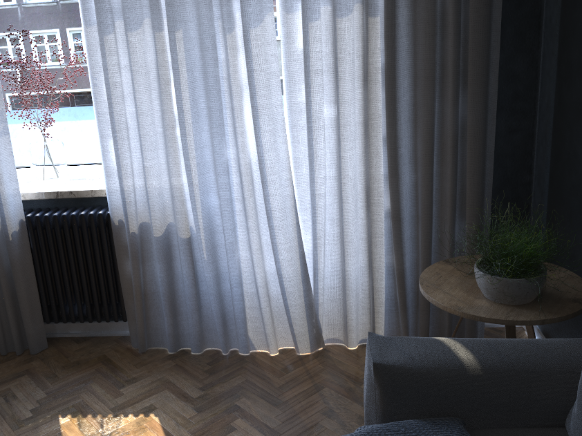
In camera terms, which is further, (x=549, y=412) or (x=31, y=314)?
(x=31, y=314)

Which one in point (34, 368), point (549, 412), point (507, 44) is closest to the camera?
point (549, 412)

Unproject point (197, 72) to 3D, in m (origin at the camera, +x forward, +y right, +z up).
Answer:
(2.74, -0.42, 0.66)

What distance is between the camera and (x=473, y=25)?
8.52 ft

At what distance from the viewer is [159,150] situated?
9.37 ft

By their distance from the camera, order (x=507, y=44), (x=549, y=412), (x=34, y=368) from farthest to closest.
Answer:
(x=34, y=368) > (x=507, y=44) > (x=549, y=412)

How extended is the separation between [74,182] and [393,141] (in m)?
1.70

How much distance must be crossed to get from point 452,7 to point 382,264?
1.18m

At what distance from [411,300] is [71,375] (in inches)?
67.1

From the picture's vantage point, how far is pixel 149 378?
291 cm

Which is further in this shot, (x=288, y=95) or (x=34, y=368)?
(x=34, y=368)

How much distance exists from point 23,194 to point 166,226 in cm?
79

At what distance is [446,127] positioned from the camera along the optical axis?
2.74 metres

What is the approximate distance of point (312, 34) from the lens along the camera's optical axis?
2626 mm

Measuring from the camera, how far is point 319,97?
8.89 ft

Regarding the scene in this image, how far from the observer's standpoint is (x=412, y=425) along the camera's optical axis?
1.77 meters

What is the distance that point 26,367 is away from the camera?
3.06 metres

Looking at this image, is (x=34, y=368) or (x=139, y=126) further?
(x=34, y=368)

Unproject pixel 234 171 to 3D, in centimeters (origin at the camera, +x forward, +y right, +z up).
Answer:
(284, -26, 22)

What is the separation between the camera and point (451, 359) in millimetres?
1853

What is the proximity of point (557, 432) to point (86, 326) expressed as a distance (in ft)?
8.04

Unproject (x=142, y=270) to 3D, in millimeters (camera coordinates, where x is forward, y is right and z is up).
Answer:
(3035, -742, -262)

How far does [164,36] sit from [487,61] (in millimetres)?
1403
